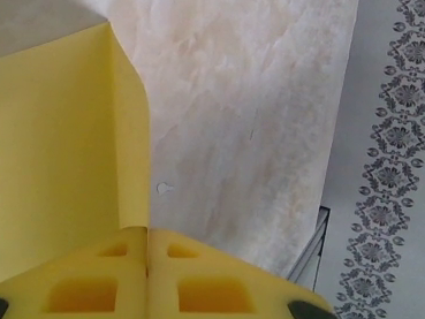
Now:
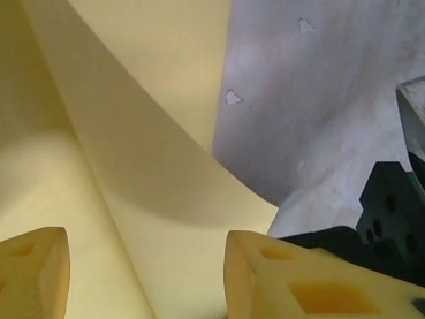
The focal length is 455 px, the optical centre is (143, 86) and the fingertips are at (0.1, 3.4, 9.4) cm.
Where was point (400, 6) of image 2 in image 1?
[253, 138]
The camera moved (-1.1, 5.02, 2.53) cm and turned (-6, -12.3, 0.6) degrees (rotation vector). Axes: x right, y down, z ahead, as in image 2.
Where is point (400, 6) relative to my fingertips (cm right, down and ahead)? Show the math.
In image 1: (253, 138)
Lens distortion: small
With the camera's turn undone = (253, 138) rotated by (6, 12.3, -0.6) degrees = (363, 90)
Shift in y = 90 − 6 = 84 px
Pixels from centre = 90 − 86 = 4 px
Depth = (focal length × move down − pixels from centre × move ahead) / shift = (455 × 5.02 − 4 × 2.53) / 84 = (2284.1 − 10.12) / 84 = 2273.98 / 84 = 27.1 cm
Right of the camera ≈ 15.5 cm
Down from the camera ≈ -4.8 cm
Offset = (right, down, depth) − fingertips = (15.5, -4.8, 27.1) − (0.1, 3.4, 9.4) = (15.4, -8.2, 17.7) cm
Between the fingers? no
